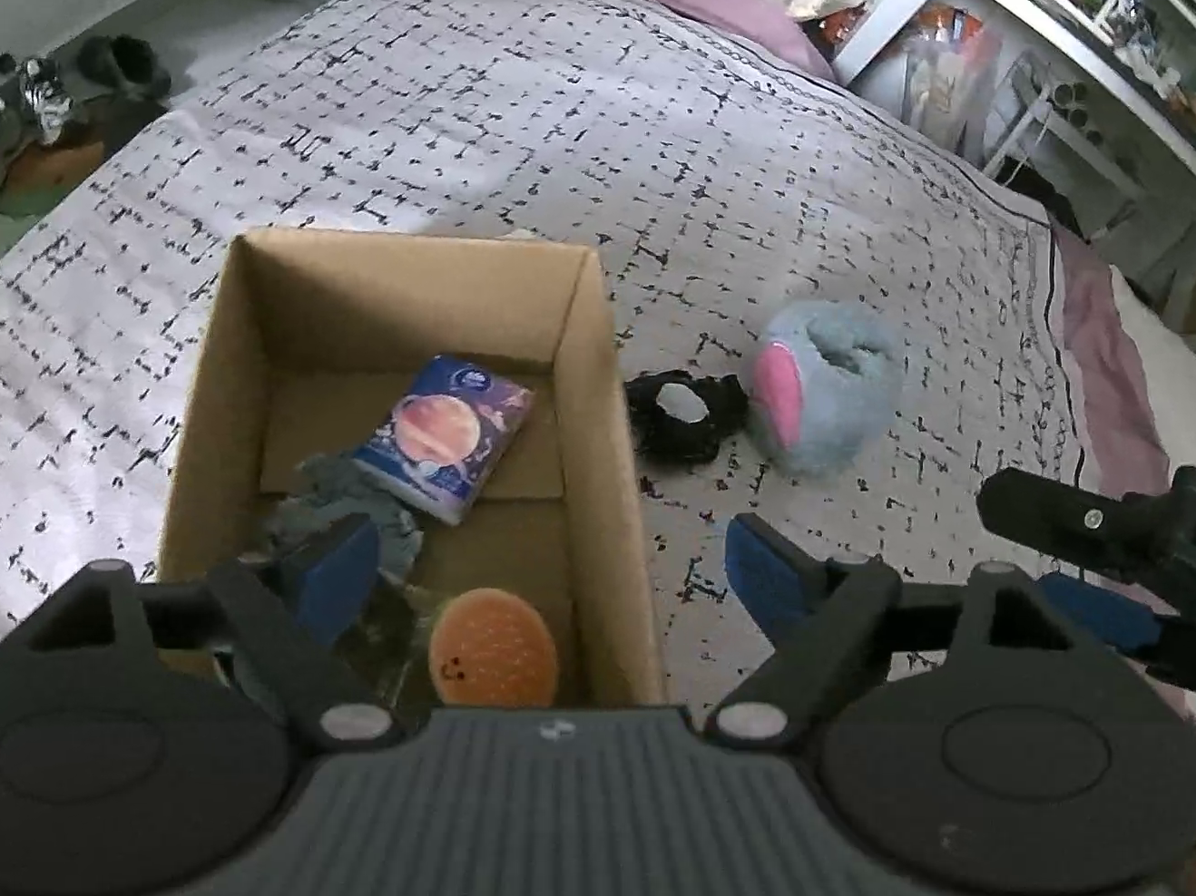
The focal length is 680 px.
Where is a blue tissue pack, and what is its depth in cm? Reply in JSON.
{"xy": [443, 439], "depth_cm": 28.1}
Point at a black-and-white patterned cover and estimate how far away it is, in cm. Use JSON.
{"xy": [478, 91], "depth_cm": 49.1}
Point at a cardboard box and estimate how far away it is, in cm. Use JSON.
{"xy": [322, 325], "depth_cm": 29.3}
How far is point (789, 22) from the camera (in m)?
0.728
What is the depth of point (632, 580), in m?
0.208
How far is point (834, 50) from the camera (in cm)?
81.2
